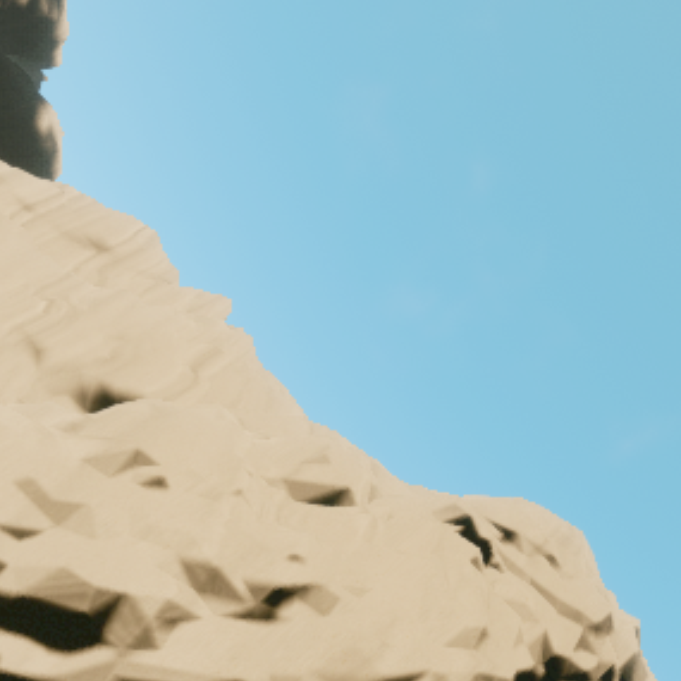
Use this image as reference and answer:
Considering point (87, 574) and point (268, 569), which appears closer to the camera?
point (87, 574)

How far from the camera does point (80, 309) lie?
2438cm

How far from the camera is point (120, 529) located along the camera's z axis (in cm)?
1292

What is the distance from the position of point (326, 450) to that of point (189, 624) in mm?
5748

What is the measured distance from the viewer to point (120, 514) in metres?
13.1

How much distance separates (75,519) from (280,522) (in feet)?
13.0

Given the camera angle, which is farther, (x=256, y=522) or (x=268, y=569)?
(x=256, y=522)

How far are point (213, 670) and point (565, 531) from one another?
34.7ft

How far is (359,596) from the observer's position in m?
13.6

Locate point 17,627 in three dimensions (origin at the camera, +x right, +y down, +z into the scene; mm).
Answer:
(-5210, 4653, 11665)

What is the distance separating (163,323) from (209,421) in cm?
948

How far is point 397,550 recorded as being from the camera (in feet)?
49.3

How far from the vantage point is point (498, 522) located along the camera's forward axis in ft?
58.1

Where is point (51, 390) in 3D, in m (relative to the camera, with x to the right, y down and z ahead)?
(-8.27, 1.55, 21.71)

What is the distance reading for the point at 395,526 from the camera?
15772mm

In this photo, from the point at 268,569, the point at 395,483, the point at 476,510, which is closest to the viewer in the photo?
the point at 268,569

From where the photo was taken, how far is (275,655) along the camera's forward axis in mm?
11956

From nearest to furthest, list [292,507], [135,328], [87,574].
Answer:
[87,574], [292,507], [135,328]

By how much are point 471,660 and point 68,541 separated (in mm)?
7261

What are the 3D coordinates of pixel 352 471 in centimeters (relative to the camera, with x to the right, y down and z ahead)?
(27, 305, 1701)

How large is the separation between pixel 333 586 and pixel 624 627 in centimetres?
875

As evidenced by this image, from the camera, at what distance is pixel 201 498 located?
1400cm

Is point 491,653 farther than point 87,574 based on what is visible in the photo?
Yes
